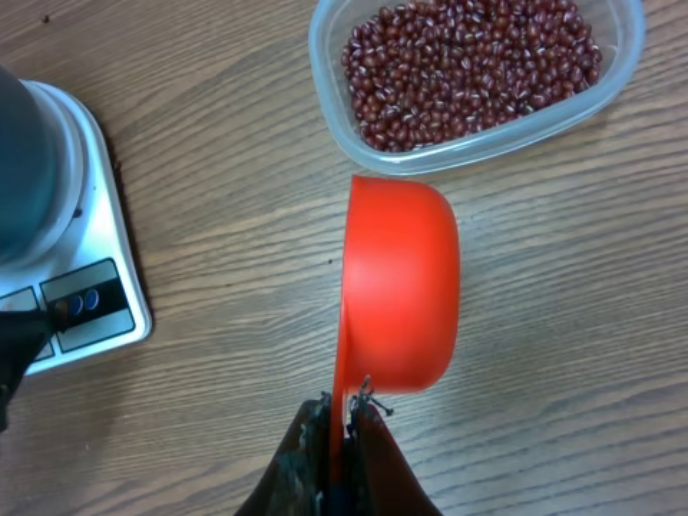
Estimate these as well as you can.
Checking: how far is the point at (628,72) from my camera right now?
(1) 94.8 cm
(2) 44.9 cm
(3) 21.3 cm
(3)
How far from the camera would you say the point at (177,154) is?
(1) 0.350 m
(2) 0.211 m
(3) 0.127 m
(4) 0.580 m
(1)
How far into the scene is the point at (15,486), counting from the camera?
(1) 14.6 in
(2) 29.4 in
(1)
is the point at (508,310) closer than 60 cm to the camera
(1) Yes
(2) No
(1)
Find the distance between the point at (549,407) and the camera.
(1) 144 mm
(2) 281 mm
(2)
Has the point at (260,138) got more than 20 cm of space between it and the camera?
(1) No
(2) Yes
(2)
